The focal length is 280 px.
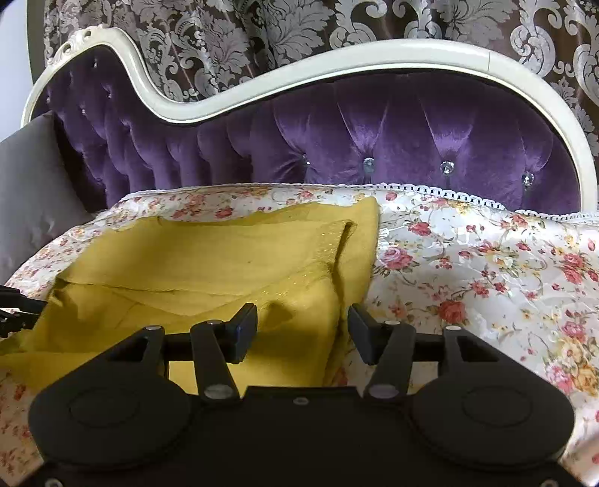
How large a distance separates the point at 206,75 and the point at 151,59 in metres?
0.141

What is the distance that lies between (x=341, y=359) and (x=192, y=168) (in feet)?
1.474

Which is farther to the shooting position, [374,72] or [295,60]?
[295,60]

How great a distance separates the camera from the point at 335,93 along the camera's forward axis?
299 mm

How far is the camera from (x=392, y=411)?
0.050m

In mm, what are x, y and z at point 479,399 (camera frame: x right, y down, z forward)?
(39, 34, 46)

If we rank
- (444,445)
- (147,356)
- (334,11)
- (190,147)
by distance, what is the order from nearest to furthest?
(444,445), (147,356), (334,11), (190,147)

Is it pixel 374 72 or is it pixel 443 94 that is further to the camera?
pixel 374 72

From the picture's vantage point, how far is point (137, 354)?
0.073 metres

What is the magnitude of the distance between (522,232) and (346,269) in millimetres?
184

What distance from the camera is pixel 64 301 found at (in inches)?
9.45

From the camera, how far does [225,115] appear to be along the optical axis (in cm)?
40.6

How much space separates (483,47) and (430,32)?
0.244 ft

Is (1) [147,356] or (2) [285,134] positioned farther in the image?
(2) [285,134]

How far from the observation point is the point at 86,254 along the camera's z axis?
325mm

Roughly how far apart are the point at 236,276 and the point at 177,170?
0.378 metres

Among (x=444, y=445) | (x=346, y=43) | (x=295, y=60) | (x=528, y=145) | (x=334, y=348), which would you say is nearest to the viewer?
(x=444, y=445)

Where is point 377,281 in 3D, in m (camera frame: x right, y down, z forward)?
(0.053, 0.025, 0.194)

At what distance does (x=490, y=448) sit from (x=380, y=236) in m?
0.210

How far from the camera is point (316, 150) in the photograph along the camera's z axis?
1.091 feet

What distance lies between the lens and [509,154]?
8.82 inches

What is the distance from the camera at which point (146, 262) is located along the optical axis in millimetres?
275

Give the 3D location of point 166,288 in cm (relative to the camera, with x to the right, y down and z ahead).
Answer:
(-12.3, 3.8, 22.9)
